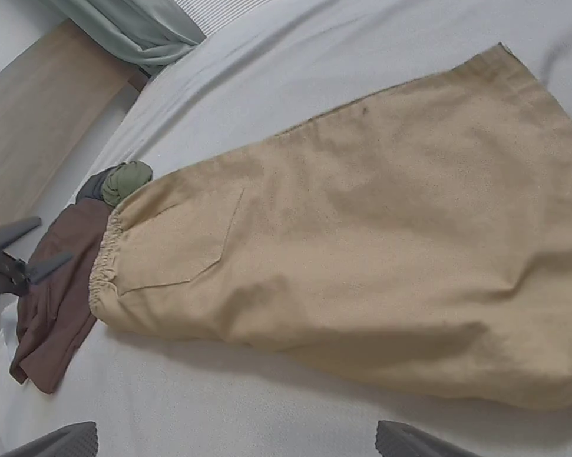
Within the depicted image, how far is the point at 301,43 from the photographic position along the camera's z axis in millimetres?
489

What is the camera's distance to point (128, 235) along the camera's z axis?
0.32 meters

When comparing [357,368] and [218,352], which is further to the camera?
[218,352]

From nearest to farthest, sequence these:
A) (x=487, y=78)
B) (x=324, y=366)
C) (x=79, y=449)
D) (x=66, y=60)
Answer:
(x=79, y=449)
(x=324, y=366)
(x=487, y=78)
(x=66, y=60)

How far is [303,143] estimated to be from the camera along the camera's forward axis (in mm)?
292

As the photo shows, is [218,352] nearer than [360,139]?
Yes

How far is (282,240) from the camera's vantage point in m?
0.23

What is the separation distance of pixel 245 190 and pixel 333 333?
0.565ft

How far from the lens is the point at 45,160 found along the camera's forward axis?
833mm

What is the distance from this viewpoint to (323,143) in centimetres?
27.7

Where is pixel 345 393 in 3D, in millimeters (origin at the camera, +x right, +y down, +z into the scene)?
(36, 90, 155)

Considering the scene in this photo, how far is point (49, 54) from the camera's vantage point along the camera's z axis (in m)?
0.89

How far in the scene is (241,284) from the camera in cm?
19.4

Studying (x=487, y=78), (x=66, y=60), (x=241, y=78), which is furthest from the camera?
(x=66, y=60)

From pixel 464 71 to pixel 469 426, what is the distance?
25.5 centimetres

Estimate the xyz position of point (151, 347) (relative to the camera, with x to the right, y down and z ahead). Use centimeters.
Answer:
(-12.6, 11.2, 25.6)

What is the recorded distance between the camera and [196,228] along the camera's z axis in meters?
0.27

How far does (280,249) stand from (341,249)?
0.04 metres

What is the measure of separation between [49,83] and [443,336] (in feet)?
4.37

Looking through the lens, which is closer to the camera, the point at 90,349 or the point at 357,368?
the point at 357,368

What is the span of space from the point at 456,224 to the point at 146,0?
136.2cm

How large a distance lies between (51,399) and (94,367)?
115 mm

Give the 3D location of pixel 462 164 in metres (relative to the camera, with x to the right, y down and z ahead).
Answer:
(0.121, -0.046, 0.199)
